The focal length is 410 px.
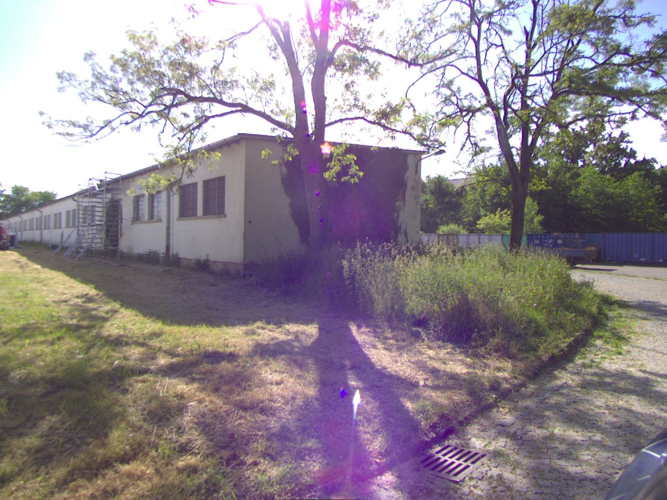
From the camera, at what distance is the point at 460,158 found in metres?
19.7

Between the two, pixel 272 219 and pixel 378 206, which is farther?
pixel 378 206

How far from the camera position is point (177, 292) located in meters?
10.2

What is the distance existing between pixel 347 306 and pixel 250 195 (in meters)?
6.50

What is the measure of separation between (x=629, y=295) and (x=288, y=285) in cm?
1108

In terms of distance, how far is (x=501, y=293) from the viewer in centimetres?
728

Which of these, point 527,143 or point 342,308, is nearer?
point 342,308

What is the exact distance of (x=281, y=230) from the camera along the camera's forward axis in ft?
47.4

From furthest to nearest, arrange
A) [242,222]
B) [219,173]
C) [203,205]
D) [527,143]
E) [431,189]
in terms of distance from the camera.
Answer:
[431,189], [527,143], [203,205], [219,173], [242,222]

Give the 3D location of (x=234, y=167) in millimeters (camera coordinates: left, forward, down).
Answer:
(3338, 13822, -2681)

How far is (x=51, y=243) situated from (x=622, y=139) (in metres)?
91.0

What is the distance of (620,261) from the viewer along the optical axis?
115 feet

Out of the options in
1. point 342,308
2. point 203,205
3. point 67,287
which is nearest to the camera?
point 342,308

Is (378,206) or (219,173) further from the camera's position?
(378,206)

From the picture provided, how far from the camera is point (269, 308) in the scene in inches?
332

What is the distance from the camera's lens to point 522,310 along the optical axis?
22.5ft

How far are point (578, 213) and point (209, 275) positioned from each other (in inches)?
2287

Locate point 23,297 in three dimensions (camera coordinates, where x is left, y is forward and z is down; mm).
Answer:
(6222, 8147, 924)

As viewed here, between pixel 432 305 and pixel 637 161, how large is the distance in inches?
3556

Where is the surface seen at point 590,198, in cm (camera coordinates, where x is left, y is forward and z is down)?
(-3383, 5550, -651)

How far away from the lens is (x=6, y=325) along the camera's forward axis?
5.69 meters

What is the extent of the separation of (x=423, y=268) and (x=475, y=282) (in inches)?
47.2

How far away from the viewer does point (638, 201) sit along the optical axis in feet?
185
